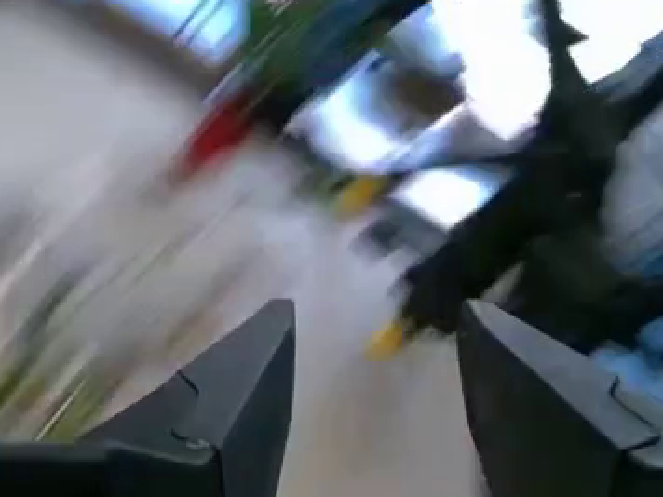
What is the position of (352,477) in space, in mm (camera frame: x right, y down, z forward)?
(18, 199, 533)

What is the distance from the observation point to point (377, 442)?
22.64 inches

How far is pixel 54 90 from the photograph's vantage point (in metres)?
0.66

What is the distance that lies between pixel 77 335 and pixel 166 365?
76 millimetres

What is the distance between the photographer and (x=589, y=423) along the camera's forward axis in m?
0.07

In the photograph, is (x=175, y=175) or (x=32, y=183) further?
(x=175, y=175)

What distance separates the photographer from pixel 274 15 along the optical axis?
552mm

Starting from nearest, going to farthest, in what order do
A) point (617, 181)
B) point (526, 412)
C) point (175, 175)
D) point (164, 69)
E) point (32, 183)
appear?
1. point (526, 412)
2. point (617, 181)
3. point (32, 183)
4. point (175, 175)
5. point (164, 69)

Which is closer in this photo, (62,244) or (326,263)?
(62,244)

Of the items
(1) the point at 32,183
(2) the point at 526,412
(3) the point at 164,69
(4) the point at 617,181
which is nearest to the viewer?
(2) the point at 526,412

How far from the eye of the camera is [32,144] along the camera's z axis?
587mm

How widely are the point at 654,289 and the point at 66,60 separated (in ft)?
2.78

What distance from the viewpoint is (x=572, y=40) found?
1.598 feet

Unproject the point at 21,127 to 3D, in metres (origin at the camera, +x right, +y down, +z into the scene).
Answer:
(-0.313, -0.122, 0.594)

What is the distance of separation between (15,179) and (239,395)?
0.56m

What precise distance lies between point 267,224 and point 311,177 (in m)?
0.14

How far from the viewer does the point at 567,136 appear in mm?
468

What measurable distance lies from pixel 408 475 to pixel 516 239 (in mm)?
242

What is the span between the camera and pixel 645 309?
890mm

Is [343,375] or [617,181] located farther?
[343,375]

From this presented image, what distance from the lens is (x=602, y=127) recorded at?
0.47m

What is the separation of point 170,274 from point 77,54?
0.34 meters

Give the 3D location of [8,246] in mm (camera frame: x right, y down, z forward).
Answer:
(-272, -2, 498)
